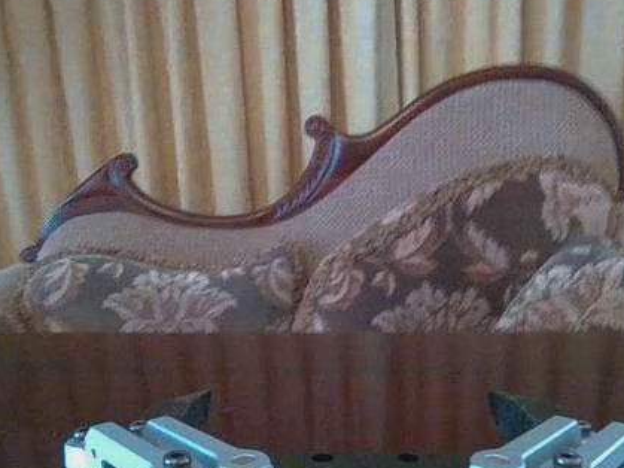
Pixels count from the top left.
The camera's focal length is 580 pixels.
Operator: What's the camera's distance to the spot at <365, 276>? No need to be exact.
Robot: 1.3 metres
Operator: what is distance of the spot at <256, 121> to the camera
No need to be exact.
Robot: 2.1 metres
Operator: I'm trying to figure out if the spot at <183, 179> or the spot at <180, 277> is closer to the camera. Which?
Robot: the spot at <180, 277>
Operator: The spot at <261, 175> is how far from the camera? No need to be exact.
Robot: 2.2 metres
